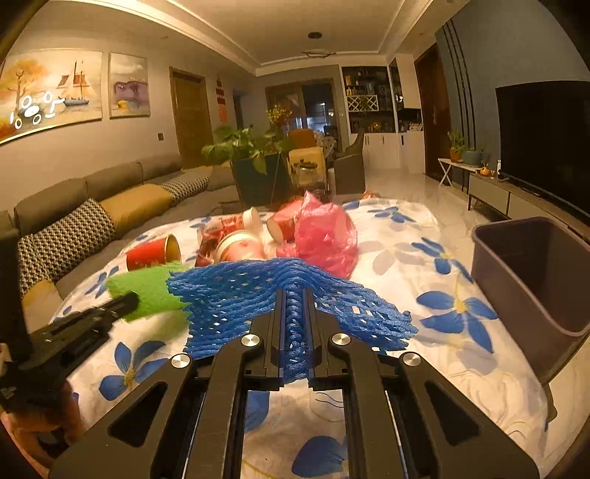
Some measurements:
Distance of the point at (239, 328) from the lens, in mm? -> 124 millimetres
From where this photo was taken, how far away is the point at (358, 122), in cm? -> 424.3 centimetres
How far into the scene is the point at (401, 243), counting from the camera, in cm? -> 30.3 centimetres
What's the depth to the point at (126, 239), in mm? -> 1067 millimetres
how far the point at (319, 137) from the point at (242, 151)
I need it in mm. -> 3004 millimetres
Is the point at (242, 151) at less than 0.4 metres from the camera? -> no
